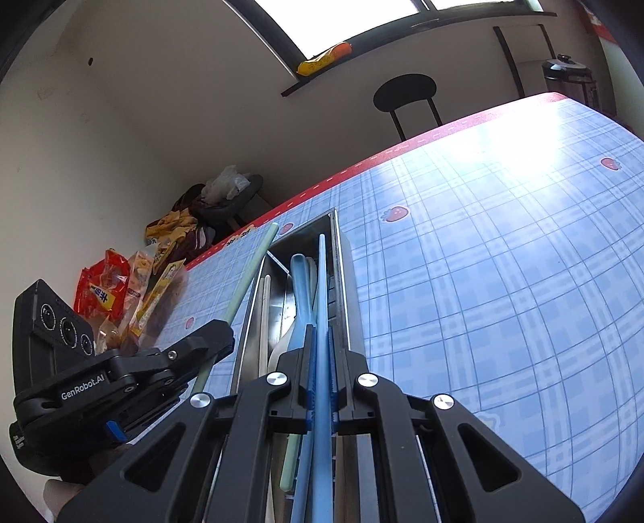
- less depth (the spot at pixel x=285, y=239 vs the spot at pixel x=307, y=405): the spot at pixel x=307, y=405
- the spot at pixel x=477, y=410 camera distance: 10 cm
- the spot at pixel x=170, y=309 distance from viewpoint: 45 cm
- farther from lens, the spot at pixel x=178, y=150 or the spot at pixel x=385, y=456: the spot at pixel x=178, y=150
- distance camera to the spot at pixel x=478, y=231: 17 cm
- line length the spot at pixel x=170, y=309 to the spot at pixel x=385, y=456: 53 cm
